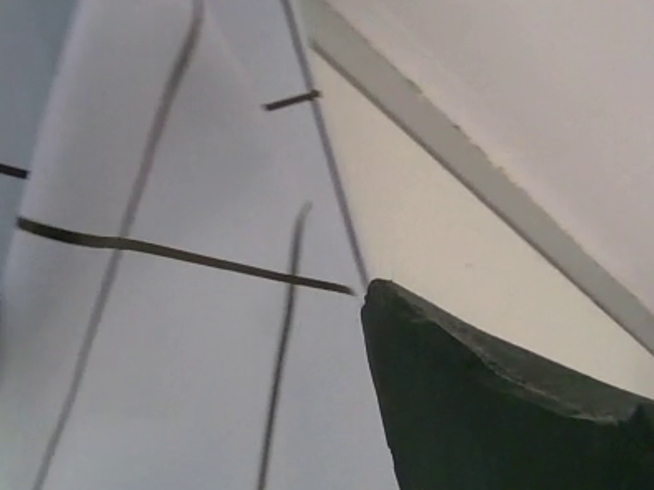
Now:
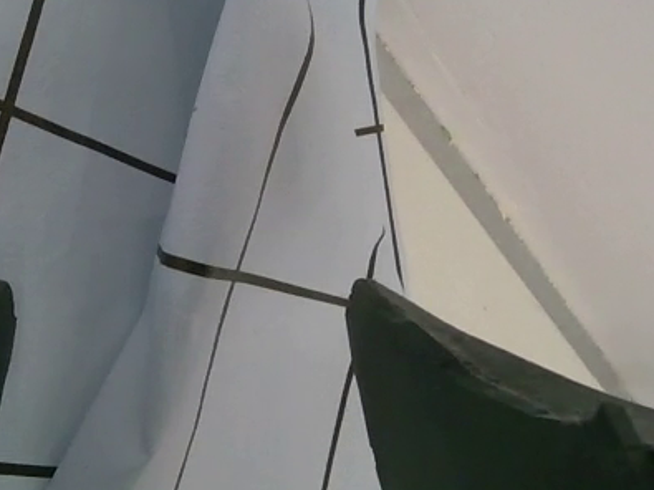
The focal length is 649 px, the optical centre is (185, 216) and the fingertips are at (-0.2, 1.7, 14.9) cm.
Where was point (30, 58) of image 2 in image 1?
out of view
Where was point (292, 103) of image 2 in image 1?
[180, 73]
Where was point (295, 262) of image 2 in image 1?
[201, 232]
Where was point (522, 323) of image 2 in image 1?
[519, 277]
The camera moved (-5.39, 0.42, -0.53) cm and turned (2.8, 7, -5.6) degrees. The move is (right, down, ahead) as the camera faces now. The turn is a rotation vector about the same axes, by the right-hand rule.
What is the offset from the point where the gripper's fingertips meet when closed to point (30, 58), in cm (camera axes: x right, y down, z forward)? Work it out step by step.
Match in image 1: out of view, so can't triangulate
Estimated depth ≈ 15.6 cm
Right of the camera = (x − centre x) × depth ÷ focal length = (30 − 185) × 15.6 ÷ 649 = -3.7 cm
Down from the camera = (y − centre y) × depth ÷ focal length = (58 − 216) × 15.6 ÷ 649 = -3.8 cm
From the fingertips = (right, down, depth) − fingertips = (-3.7, -3.8, 15.6) − (-0.2, 1.7, 14.9) = (-3.5, -5.5, 0.7) cm
Between the fingers? no
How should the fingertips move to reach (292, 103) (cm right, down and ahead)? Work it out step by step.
Match in image 1: (180, 73)
Lens distortion: small
With the camera's turn undone = (180, 73) rotated by (-2.8, -7, 5.6) degrees = (113, 101)
Disparity in x = 113 − 292 = -179 px
Pixels from centre = 113 − 185 = -72 px
Depth = (focal length × move right − pixels from centre × move ahead) ÷ disparity = (649 × (-5.39) − (-72) × (-0.53)) ÷ (-179) = (-3498.11 − 38.16) ÷ (-179) = -3536.27 ÷ (-179) = 19.8 cm
Right of the camera = (x − centre x) × depth ÷ focal length = (292 − 185) × 19.8 ÷ 649 = 3.3 cm
Down from the camera = (y − centre y) × depth ÷ focal length = (103 − 216) × 19.8 ÷ 649 = -3.4 cm
From the fingertips = (right, down, depth) − fingertips = (3.3, -3.4, 19.8) − (-0.2, 1.7, 14.9) = (3.5, -5.1, 4.9) cm
Between the fingers? no
